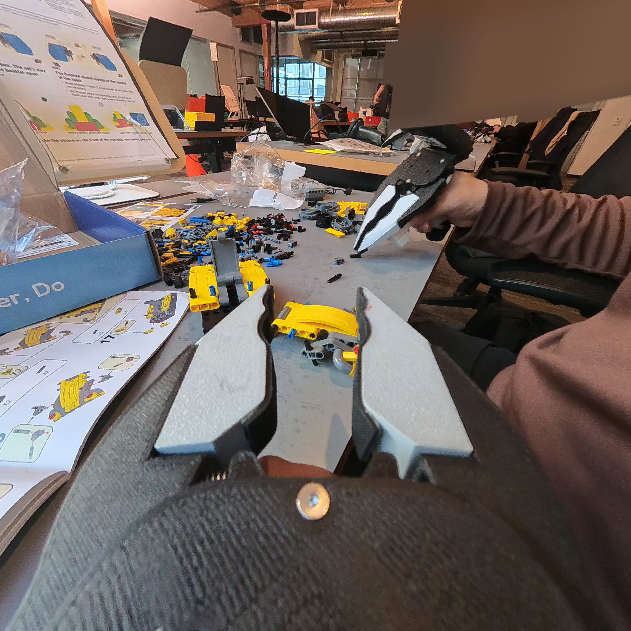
[request] From where this photo was taken, how far away is the spot at (629, 528), in meters? A rough figure will do. Number only.
[reply] 0.13
[request] From where this photo was taken, how far away is the spot at (137, 475), in meters? A rough figure will do. Number only.
[reply] 0.06
[request] From where this photo was taken, how far away is the spot at (79, 325), in meters? A rough figure will do. Number only.
[reply] 0.24
